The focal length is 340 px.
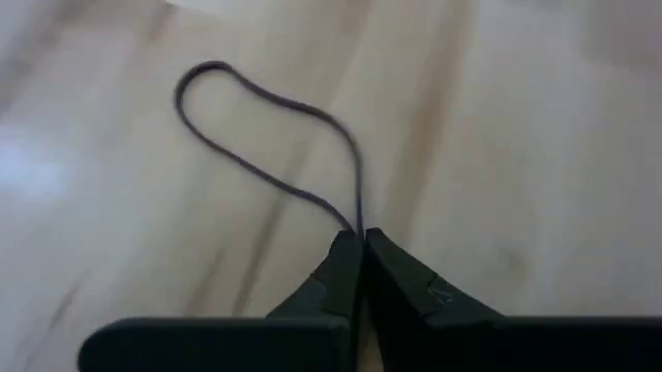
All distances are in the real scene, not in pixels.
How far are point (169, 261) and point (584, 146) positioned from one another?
5.38 inches

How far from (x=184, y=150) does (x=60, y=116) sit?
0.049 meters

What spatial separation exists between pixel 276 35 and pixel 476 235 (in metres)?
0.099

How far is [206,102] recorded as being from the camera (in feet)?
0.387

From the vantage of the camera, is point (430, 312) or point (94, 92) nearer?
point (430, 312)

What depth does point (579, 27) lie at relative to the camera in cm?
11.9

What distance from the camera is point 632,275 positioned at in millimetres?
95

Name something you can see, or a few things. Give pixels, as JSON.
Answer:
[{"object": "black rubber band", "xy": [271, 145]}]

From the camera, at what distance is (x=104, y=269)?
0.103 metres

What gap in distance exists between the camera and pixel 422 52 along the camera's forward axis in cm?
12.0

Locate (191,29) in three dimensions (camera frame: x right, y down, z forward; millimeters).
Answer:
(-54, -61, 126)

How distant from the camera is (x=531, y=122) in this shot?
11.0cm

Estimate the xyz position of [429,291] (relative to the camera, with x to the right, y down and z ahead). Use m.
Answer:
(0.019, 0.021, 0.067)

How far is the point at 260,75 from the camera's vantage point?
0.120 metres

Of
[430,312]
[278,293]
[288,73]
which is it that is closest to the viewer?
[430,312]

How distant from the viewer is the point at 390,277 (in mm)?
75

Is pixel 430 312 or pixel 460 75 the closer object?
pixel 430 312

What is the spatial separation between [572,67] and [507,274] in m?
0.076
